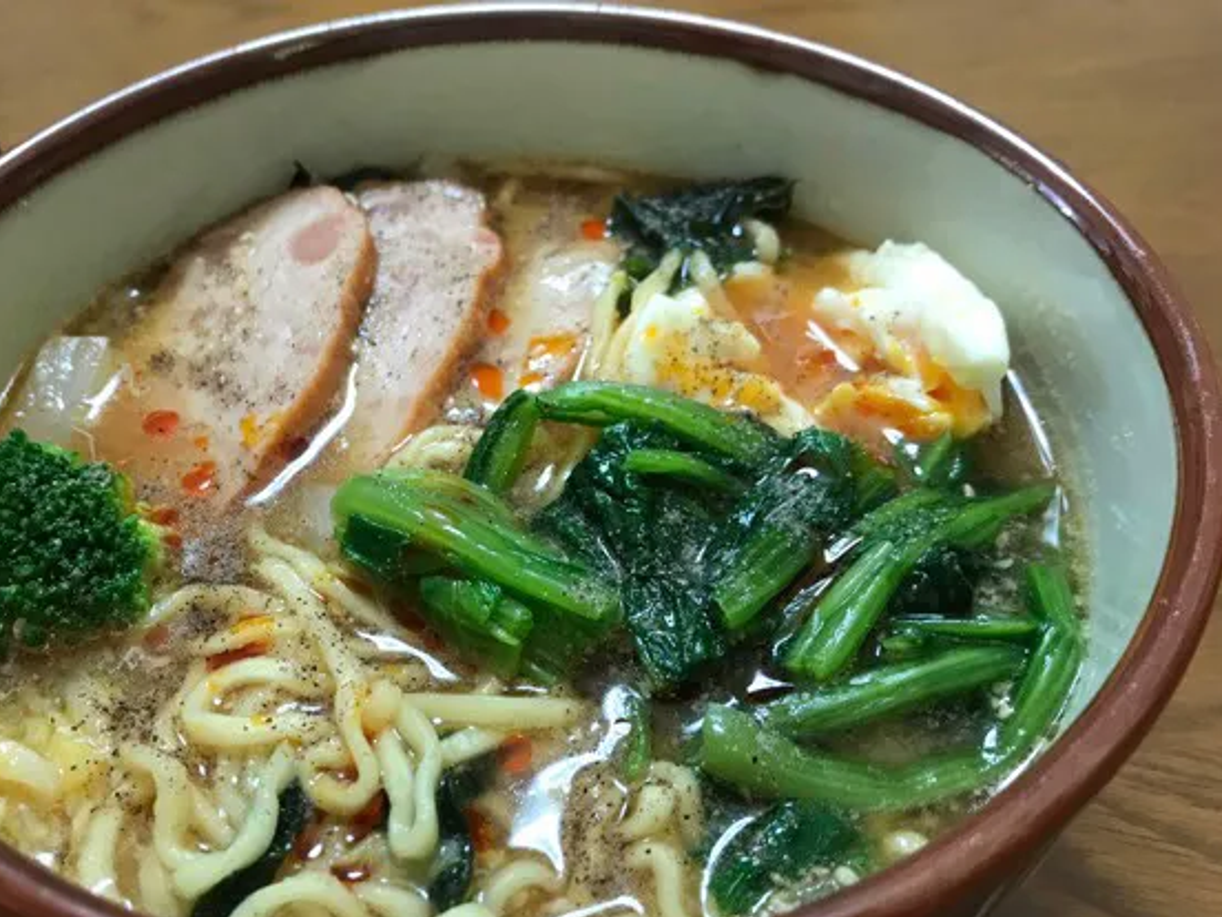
What's the distance from my viewpoint to the chashu pork slice @ x=240, y=348 in centimetres?
32.8 cm
What's the chashu pork slice @ x=240, y=348's width in centimetres?
3.2 cm
The green vegetable @ x=829, y=771 to the green broccoli @ x=32, y=552, how far in centimetres?
11.0 cm
